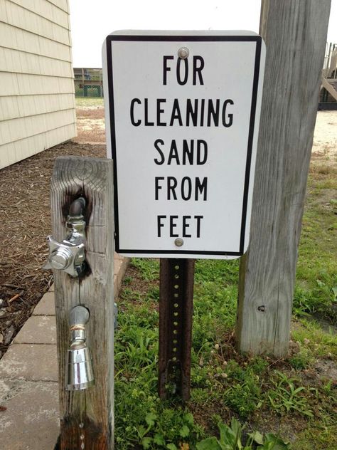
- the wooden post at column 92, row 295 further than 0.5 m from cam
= yep
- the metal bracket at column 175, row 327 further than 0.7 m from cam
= yep
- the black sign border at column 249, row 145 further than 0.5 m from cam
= yep
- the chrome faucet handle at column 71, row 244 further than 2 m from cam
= nope
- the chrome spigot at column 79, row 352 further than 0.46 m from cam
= yep
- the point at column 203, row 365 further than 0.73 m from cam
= yep
